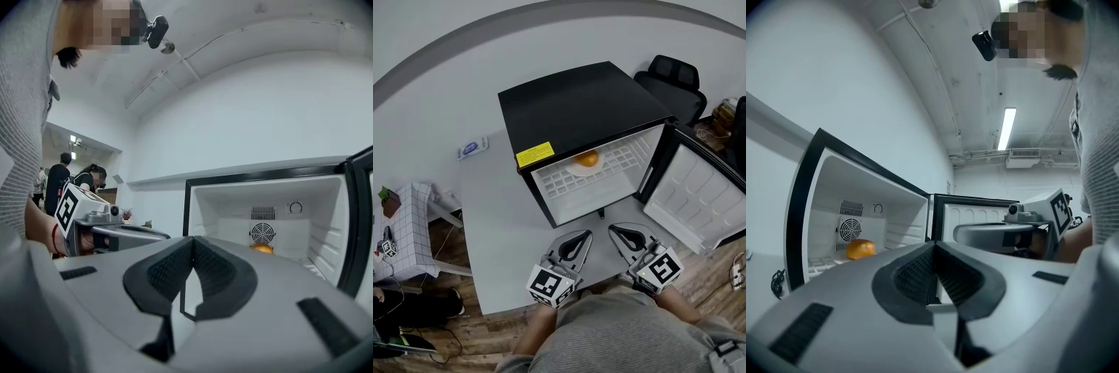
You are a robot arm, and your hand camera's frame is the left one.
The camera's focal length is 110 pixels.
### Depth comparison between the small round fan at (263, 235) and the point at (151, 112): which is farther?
The point at (151, 112)

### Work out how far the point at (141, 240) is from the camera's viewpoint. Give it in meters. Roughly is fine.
0.12 m

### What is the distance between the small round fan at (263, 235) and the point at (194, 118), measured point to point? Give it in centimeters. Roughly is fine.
148 cm

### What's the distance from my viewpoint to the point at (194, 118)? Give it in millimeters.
1320 mm

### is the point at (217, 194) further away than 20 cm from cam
Yes

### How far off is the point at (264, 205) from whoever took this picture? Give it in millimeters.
359 mm

